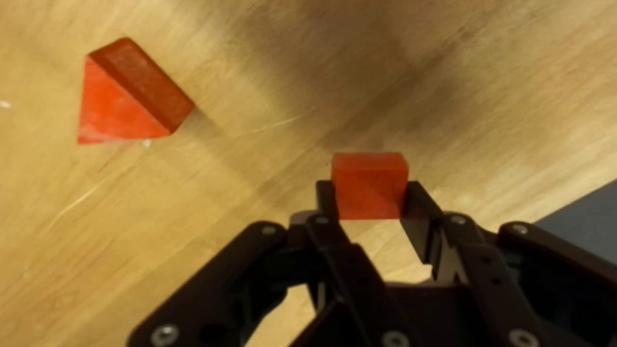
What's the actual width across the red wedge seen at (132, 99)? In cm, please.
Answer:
The width across the red wedge seen at (132, 99) works out to 4.7 centimeters.
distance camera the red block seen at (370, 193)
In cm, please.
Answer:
From where the picture was taken, the red block seen at (370, 193) is about 16.3 centimeters away.
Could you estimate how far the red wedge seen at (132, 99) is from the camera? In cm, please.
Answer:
Along the camera's viewing axis, the red wedge seen at (132, 99) is 15.4 centimeters out.
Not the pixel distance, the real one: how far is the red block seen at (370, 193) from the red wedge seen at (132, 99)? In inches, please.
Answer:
Taking depth into account, the red block seen at (370, 193) and the red wedge seen at (132, 99) are 4.5 inches apart.
